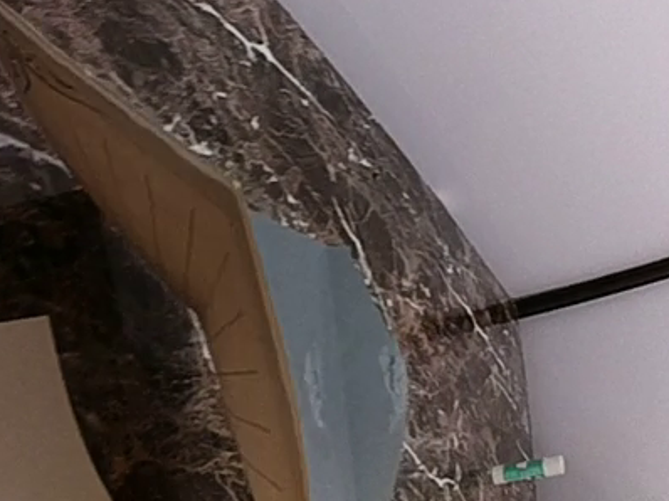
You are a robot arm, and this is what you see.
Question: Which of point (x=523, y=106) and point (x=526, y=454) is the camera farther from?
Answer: point (x=526, y=454)

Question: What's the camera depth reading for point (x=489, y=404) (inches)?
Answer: around 28.5 in

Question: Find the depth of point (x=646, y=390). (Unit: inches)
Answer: around 35.3 in

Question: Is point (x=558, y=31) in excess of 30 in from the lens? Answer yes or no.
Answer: no

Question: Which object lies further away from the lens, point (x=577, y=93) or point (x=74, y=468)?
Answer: point (x=577, y=93)

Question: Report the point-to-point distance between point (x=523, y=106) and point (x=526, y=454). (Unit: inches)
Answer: around 20.9 in

